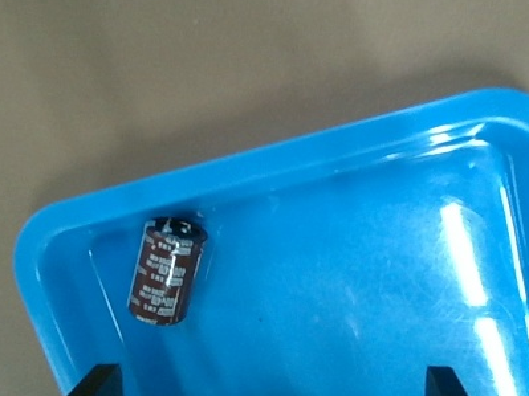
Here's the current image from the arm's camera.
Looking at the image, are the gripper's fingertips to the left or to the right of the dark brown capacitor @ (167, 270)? right
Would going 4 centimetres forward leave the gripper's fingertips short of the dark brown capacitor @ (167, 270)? yes
